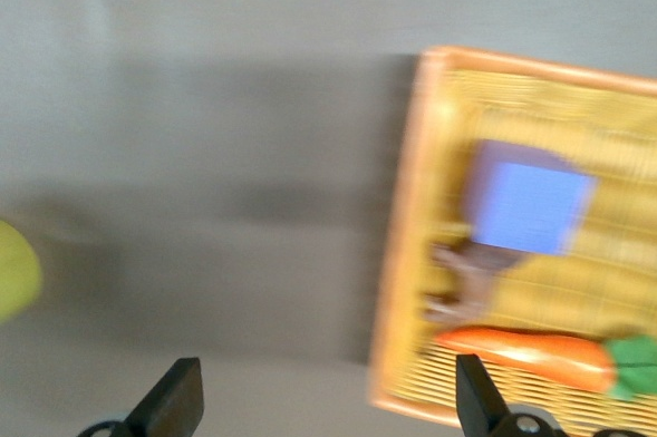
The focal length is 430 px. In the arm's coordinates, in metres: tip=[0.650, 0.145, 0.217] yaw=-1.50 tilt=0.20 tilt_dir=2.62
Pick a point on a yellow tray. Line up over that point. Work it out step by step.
Yellow tray: pixel (406, 225)
Where the gripper would land: (371, 205)
Gap right in the picture: about 0.028 m
Gap up in the picture: about 0.005 m (measured in the arm's xy plane; from this camera angle, the point appears below the landing spot)
Picture right, in the arm's axes = (cos(yaw), sin(yaw)) = (cos(-1.50), sin(-1.50)) = (0.071, -0.997)
Picture up, in the arm's axes = (-sin(yaw), cos(yaw)) = (0.997, 0.071)
Move = gap right * picture right + gap up * picture up = 0.028 * (0.071, -0.997) + 0.005 * (0.997, 0.071) = (0.007, -0.028) m
New position = tip + move = (0.650, 0.145) + (0.007, -0.028) = (0.657, 0.117) m
Length of the move = sqrt(0.007^2 + (-0.028)^2) = 0.029 m
Lined up already (within 0.02 m)? 0.029 >= 0.02, so no
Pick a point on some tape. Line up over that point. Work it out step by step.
Tape: pixel (12, 271)
Where the gripper would land: (371, 205)
Gap right in the picture: about -0.331 m
Gap up in the picture: about -0.063 m
Picture right, in the arm's axes = (cos(yaw), sin(yaw)) = (cos(-1.50), sin(-1.50)) = (0.071, -0.997)
Picture up, in the arm's axes = (-sin(yaw), cos(yaw)) = (0.997, 0.071)
Move = gap right * picture right + gap up * picture up = -0.331 * (0.071, -0.997) + (-0.063) * (0.997, 0.071) = (-0.086, 0.326) m
New position = tip + move = (0.650, 0.145) + (-0.086, 0.326) = (0.564, 0.471) m
Length of the move = sqrt((-0.086)^2 + 0.326^2) = 0.337 m
Lined up already (within 0.02 m)? 0.337 >= 0.02, so no
